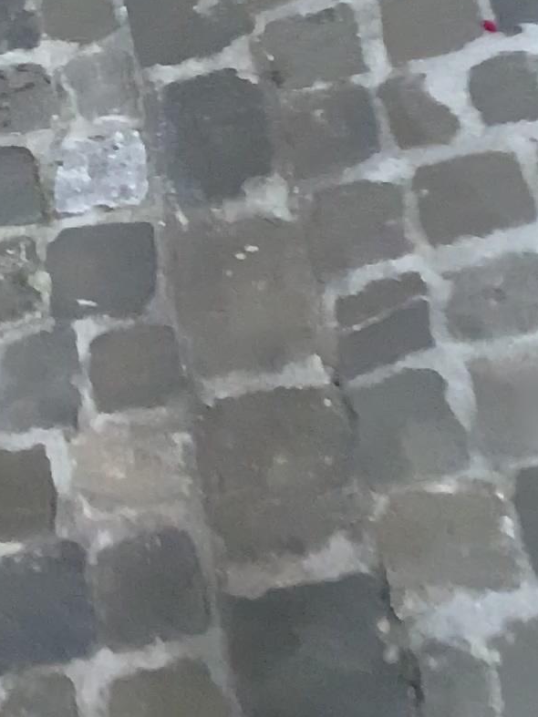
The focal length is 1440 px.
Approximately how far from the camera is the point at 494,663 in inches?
45.0

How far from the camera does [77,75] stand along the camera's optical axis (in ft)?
4.66

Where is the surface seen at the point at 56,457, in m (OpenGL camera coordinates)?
(-0.18, -0.09, -1.25)

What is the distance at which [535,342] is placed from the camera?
4.07 feet

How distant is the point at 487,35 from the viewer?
1374mm

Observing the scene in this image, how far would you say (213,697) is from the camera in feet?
3.79

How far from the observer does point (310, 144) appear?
1.36 m

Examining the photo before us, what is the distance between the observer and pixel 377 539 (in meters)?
1.20

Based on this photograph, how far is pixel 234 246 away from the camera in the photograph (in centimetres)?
133

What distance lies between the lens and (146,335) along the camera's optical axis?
4.25 feet
